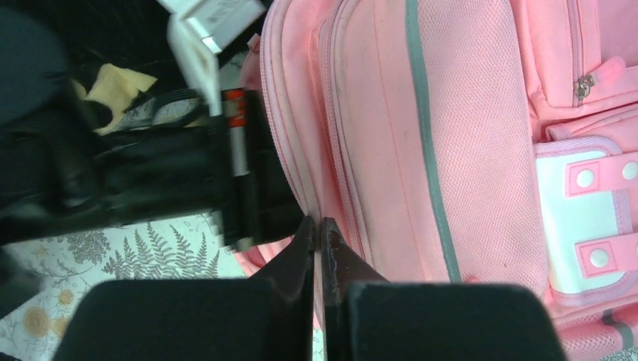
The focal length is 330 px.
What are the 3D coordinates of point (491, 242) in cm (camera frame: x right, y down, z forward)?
(7.8, 2.7, 14.8)

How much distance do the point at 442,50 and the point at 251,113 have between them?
0.111 metres

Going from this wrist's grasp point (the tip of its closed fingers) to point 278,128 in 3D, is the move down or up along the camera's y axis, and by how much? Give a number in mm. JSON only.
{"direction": "up", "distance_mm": 43}

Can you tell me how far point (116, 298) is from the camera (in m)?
0.033

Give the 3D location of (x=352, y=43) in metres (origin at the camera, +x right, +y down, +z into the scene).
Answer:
(0.013, -0.060, 0.139)

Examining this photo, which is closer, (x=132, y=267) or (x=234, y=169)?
(x=234, y=169)

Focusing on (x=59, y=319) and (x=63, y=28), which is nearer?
(x=63, y=28)

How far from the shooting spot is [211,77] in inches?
7.07

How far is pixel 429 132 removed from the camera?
0.139 metres

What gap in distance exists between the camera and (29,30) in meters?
0.114

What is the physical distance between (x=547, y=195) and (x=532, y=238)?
25 mm

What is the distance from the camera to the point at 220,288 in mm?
34

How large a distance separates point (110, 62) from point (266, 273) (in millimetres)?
290

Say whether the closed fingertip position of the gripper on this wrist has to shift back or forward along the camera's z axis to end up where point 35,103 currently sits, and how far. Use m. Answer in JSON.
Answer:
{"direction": "back", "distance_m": 0.034}

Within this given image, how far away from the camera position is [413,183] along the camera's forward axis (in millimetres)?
144

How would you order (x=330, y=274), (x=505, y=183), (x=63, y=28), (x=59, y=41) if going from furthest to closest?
1. (x=63, y=28)
2. (x=505, y=183)
3. (x=59, y=41)
4. (x=330, y=274)

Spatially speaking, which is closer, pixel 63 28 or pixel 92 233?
pixel 63 28

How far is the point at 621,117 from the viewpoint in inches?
6.24

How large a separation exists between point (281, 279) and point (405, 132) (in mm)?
89

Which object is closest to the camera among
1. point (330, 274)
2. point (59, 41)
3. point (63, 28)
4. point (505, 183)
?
point (330, 274)

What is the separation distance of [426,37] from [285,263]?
0.357 ft

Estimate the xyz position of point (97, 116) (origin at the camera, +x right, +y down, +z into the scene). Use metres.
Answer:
(-0.213, -0.065, 0.306)

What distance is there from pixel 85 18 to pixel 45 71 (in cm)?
17.1

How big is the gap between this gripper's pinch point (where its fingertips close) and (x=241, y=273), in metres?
0.257

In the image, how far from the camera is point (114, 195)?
0.172m

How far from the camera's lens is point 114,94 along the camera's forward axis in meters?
0.305

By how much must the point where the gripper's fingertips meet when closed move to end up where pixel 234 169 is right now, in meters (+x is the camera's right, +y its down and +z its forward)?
(-0.050, -0.027, 0.040)
